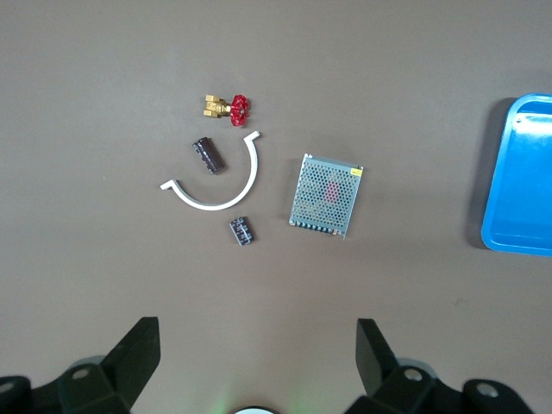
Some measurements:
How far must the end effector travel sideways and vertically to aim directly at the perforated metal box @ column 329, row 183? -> Right: 9.4 centimeters, up: 7.3 centimeters
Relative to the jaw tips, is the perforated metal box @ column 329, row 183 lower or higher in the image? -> Higher
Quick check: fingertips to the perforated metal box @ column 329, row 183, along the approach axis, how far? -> 40.6 centimeters
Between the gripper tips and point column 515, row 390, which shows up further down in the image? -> Point column 515, row 390
